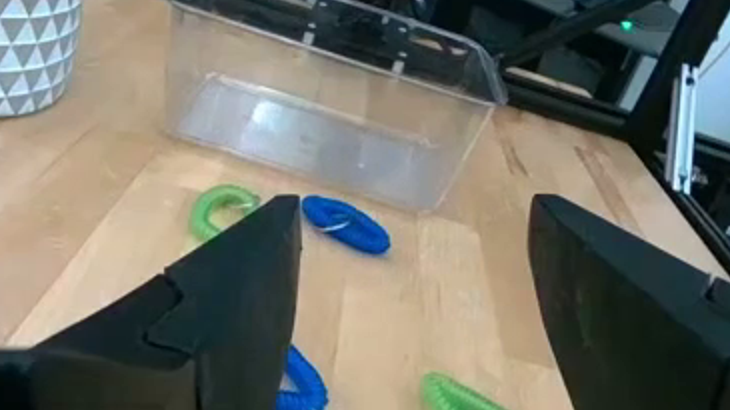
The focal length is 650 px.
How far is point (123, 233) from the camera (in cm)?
35.3
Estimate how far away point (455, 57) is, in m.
0.556
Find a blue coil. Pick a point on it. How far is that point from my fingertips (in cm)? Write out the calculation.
Where the fingertips would meet: pixel (421, 226), depth ≈ 11.0 cm
Blue coil: pixel (341, 219), depth ≈ 41.8 cm
Forward = object depth - fingertip depth = 41.8 - 11.0 = 30.8 cm
Right of the fingertips ≈ -2.3 cm
Down from the fingertips ≈ 4.9 cm
Total distance = √(forward² + right² + down²) = √(30.8² + (-2.3)² + 4.9²) = 31.3 cm
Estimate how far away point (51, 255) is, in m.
0.321
